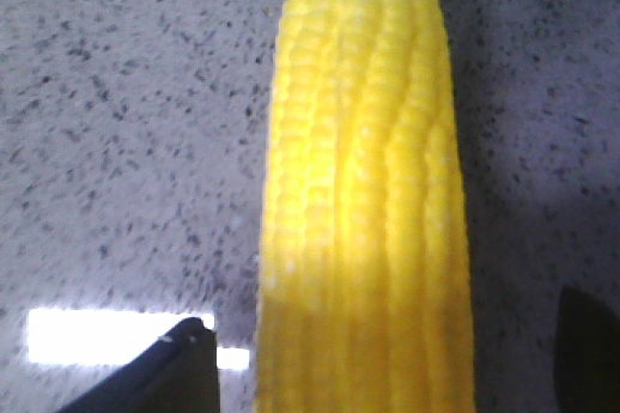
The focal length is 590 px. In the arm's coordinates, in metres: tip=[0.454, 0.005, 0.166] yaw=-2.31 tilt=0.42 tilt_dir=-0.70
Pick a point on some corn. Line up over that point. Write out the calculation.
Corn: pixel (365, 412)
Going straight down, the gripper lands at: (394, 356)
Offset right in the image: about -0.005 m
Offset up in the image: about -0.010 m
Image right, in the arm's axes = (cos(yaw), sin(yaw)) = (cos(-2.31), sin(-2.31)) = (-0.674, -0.739)
Image up, in the arm's axes = (-sin(yaw), cos(yaw)) = (0.739, -0.674)
Move = offset right * image right + offset up * image up = -0.005 * (-0.674, -0.739) + (-0.010) * (0.739, -0.674) = (-0.004, 0.010) m
Target = tip + move = (0.454, 0.005) + (-0.004, 0.010) = (0.450, 0.015) m
Distance to move = sqrt((-0.004)^2 + 0.010^2) = 0.011 m
Lined up already (within 0.02 m)? 0.011 < 0.02, so yes
